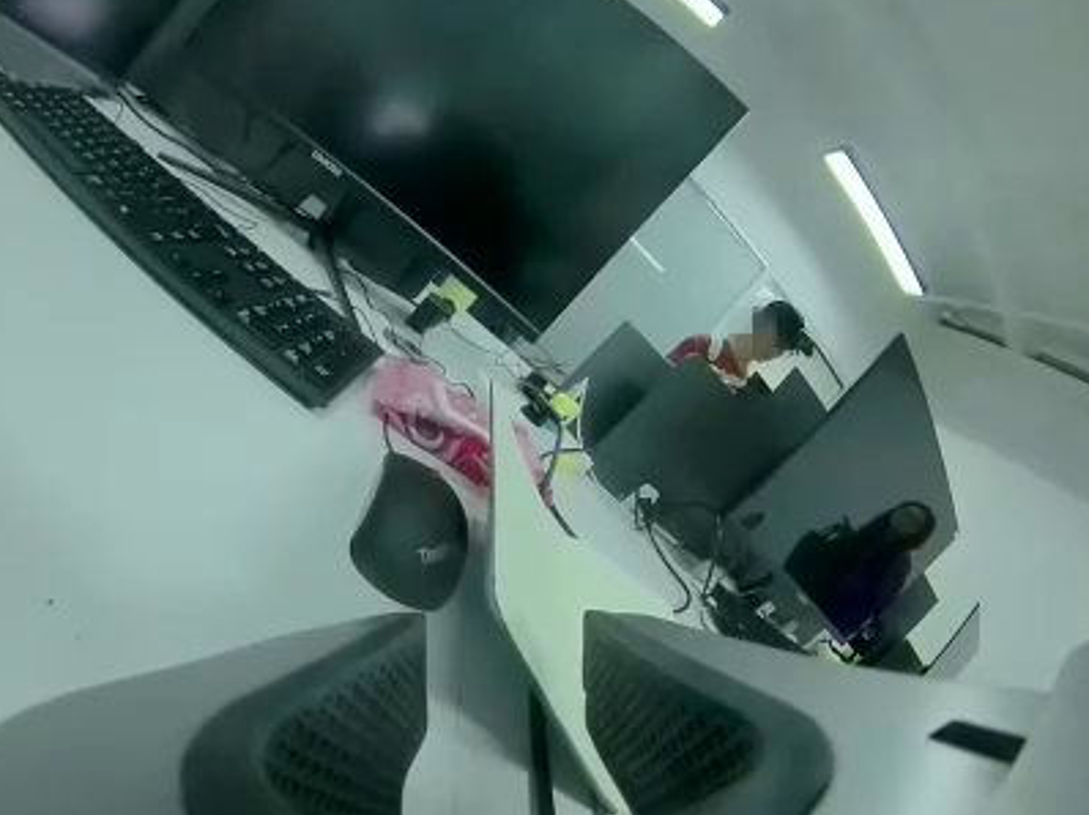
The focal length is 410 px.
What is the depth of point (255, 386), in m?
0.21
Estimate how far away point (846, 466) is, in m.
0.52
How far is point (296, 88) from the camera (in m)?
0.38
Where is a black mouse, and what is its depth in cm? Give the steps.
Pixel: (409, 545)
Edge pixels: (365, 513), (464, 555)
Size in the image = √((464 - 365)² + (555 - 513)²) = 108 px
True size ≈ 5.0 cm
Depth = focal length × true size / size in the image = 410 × 5.0 / 108 = 19.0 cm
